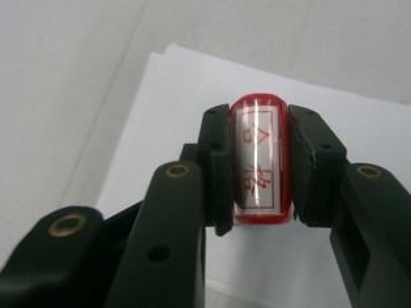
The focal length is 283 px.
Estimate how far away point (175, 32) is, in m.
0.155
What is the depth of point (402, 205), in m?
0.066
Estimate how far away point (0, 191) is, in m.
0.147
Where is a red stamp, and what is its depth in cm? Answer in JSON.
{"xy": [260, 159], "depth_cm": 10.1}
